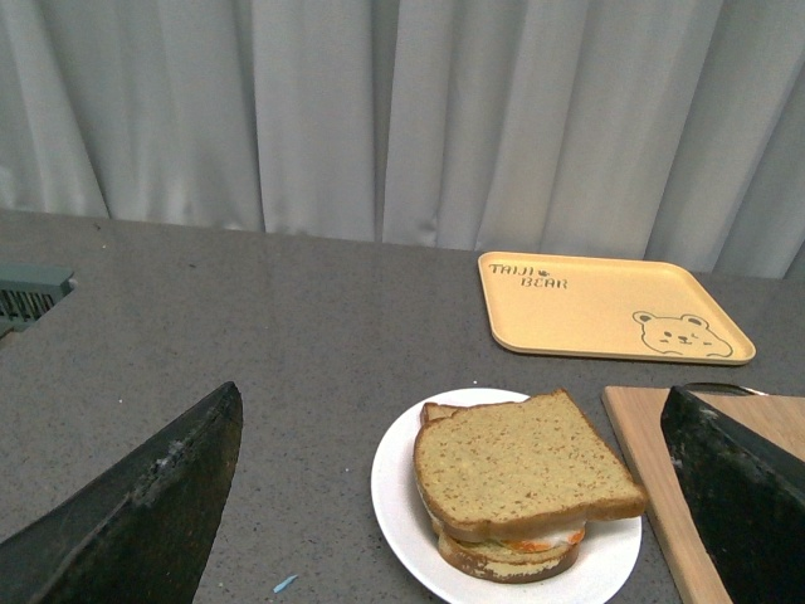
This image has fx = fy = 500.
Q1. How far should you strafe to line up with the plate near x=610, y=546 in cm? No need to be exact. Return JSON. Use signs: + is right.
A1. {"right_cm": 13}

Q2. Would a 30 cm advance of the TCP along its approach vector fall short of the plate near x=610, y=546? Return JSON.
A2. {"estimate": false}

